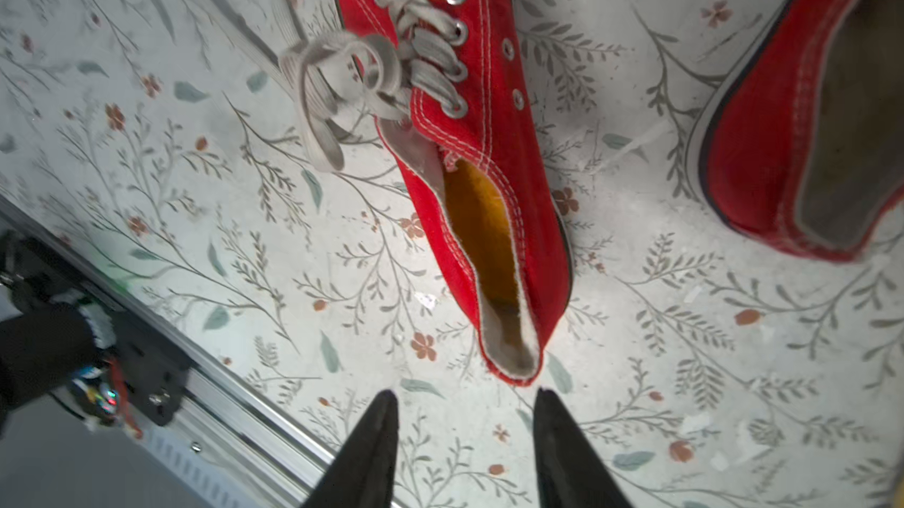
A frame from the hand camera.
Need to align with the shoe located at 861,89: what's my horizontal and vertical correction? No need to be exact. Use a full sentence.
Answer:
The in-plane displacement between the gripper axis and the shoe located at 861,89 amounts to 16 centimeters to the right and 6 centimeters up.
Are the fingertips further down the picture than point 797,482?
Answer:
No.
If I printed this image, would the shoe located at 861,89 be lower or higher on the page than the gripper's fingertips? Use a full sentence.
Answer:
The shoe located at 861,89 is higher in the image.
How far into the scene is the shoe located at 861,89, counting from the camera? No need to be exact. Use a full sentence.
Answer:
The range from the camera to the shoe located at 861,89 is 15 centimeters.
